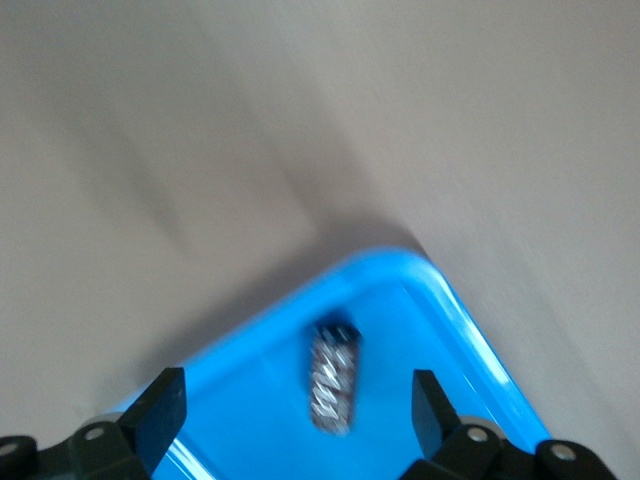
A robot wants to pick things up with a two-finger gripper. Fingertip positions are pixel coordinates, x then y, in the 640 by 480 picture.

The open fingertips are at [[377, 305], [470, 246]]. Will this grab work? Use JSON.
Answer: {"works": true}

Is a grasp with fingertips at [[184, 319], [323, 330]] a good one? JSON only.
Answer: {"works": false, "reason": "blocked"}

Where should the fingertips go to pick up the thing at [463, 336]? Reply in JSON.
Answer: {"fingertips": [[418, 339], [452, 244]]}

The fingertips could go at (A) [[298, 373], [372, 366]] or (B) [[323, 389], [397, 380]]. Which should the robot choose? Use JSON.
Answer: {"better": "A", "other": "finger_hits_object"}

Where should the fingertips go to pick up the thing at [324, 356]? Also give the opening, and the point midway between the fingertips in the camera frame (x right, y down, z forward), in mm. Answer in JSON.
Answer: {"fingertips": [[295, 365], [374, 371]], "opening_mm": 49, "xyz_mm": [7, 78, 243]}

